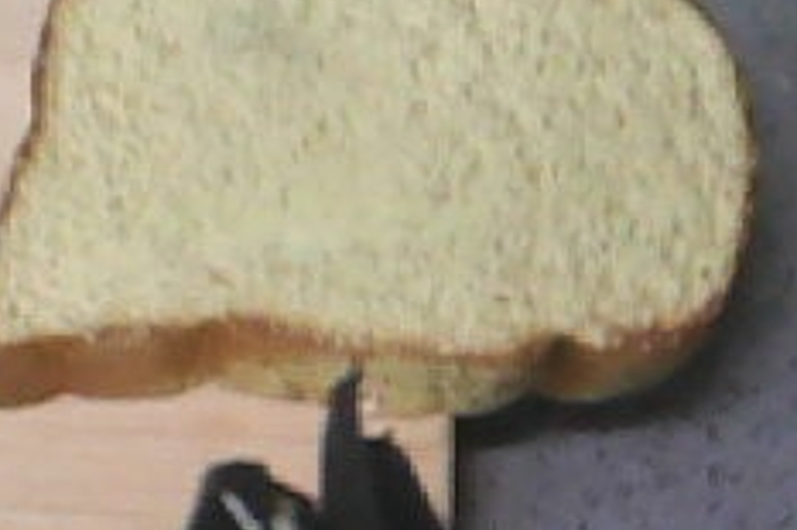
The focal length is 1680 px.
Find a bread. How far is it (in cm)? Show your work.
Location: (446, 165)
Edges: (16, 164), (751, 182)
Size in the image = √((751 − 16)² + (182 − 164)²) = 735 px
True size ≈ 13.9 cm
Distance from the camera = focal length × true size ÷ size in the image = 1680 × 13.9 ÷ 735 = 31.8 cm
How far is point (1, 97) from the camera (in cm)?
36.1
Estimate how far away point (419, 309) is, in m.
0.296
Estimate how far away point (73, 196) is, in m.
0.319
